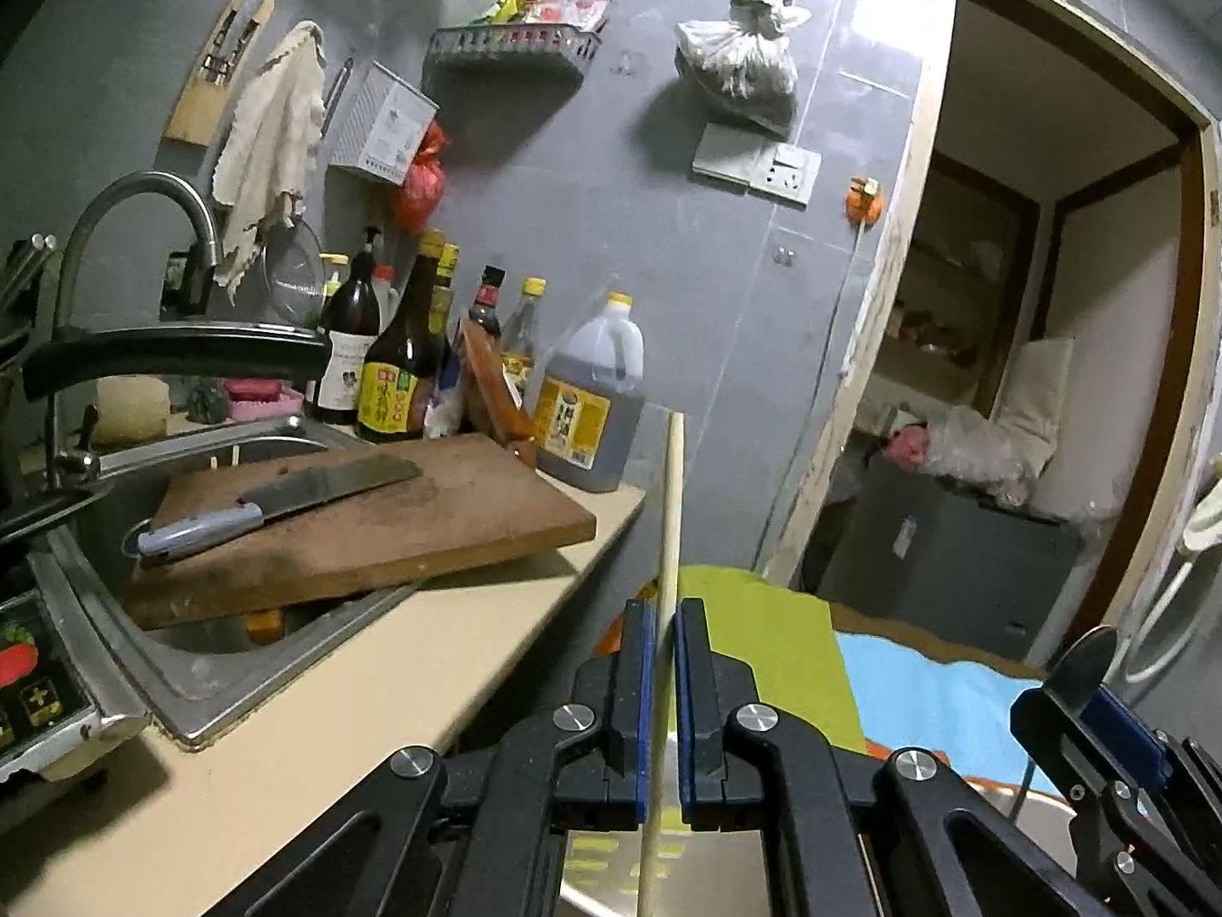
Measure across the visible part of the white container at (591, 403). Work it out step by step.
True size ≈ 13.5 cm
Edge pixels: (544, 374), (643, 403)
Apparent size = √((643 - 544)² + (403 - 374)²) = 103 px
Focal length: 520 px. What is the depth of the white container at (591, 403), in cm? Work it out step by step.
Distance from the camera = focal length · true size / apparent size = 520 · 13.5 / 103 = 68.2 cm
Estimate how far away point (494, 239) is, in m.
0.704
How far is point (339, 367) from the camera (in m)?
0.553
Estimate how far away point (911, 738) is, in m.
0.309
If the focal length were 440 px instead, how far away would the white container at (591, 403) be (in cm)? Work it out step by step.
Distance from the camera = focal length · true size / apparent size = 440 · 13.5 / 103 = 57.7 cm
